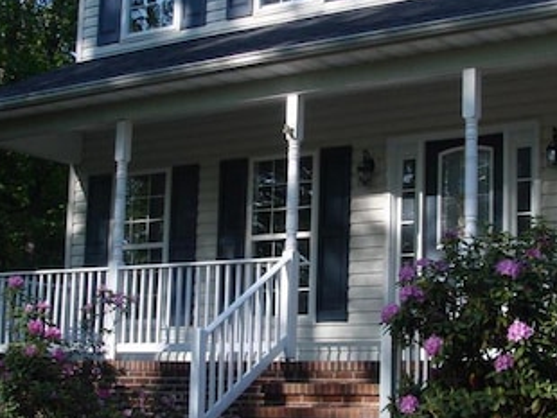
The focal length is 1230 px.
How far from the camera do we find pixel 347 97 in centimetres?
1297

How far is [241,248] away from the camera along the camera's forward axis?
542 inches

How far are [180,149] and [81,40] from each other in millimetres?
2605

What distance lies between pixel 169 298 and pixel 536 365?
15.2 ft

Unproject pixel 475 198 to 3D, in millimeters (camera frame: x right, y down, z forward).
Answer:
(1670, -91, 10330)

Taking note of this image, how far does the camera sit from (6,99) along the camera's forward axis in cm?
1362

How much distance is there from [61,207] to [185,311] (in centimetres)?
1024

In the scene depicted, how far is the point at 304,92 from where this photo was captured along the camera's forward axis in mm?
11617

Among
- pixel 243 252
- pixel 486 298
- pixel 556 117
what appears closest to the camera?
pixel 486 298

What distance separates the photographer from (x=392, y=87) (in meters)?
11.6

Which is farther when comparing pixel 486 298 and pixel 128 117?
pixel 128 117

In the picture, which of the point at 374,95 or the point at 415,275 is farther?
the point at 374,95

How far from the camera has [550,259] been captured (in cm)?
884

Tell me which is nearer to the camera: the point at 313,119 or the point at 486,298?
the point at 486,298

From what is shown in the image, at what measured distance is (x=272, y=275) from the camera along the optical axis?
11395 millimetres

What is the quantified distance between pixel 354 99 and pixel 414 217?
1.45m

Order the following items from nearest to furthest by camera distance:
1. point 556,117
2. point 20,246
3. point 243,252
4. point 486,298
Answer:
point 486,298
point 556,117
point 243,252
point 20,246

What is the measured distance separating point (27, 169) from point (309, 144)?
932 cm

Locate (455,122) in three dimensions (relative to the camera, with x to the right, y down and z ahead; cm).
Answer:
(179, -87, 1233)

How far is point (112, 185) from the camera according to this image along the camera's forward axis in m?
14.9

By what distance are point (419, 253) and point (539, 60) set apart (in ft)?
9.32

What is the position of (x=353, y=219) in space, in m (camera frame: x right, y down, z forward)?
(0.79, 0.11, 12.90)

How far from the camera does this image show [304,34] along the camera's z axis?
1210 cm
